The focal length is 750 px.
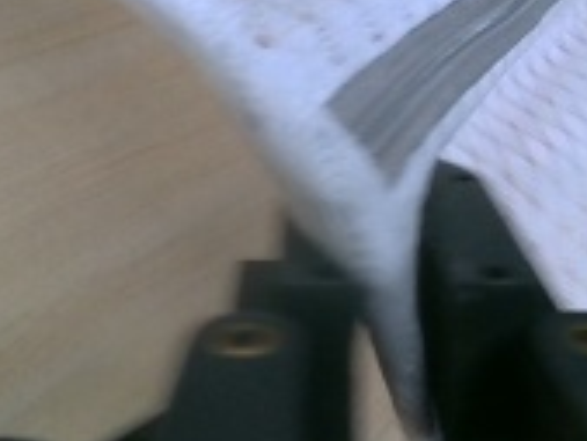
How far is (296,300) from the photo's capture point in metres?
0.081

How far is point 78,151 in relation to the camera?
137 mm

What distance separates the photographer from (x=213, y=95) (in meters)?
0.159

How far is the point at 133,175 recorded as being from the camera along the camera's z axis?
14.3 cm

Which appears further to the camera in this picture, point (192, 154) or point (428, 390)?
point (192, 154)

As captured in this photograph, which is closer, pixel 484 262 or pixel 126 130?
pixel 484 262

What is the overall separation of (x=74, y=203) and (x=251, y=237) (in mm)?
38

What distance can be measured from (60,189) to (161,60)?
3.7 centimetres

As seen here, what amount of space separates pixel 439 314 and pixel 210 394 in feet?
0.092

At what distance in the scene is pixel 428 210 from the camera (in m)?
0.095

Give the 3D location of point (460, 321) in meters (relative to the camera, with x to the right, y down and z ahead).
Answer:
(0.017, 0.010, 0.076)

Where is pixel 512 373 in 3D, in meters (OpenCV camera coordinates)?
(0.022, 0.015, 0.077)

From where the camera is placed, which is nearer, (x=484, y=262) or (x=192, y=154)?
(x=484, y=262)

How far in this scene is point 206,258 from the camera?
148mm

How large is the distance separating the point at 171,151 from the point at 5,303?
0.044 meters

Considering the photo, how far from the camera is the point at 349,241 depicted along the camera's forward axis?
0.303 feet

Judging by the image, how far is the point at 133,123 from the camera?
0.477ft
